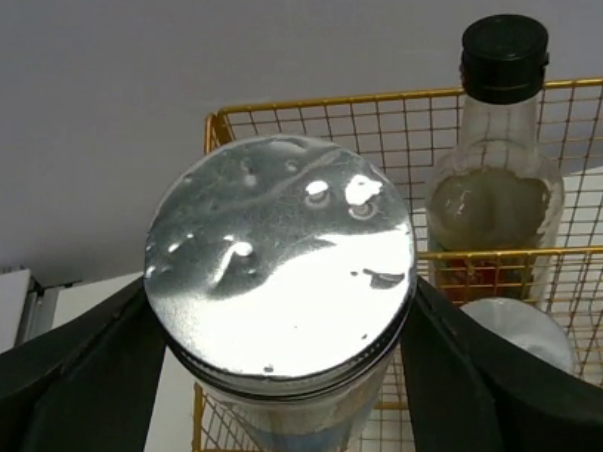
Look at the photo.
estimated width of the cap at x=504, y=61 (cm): 3.1
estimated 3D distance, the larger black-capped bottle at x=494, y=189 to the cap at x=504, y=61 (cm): 6.7
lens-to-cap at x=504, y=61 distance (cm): 20.9
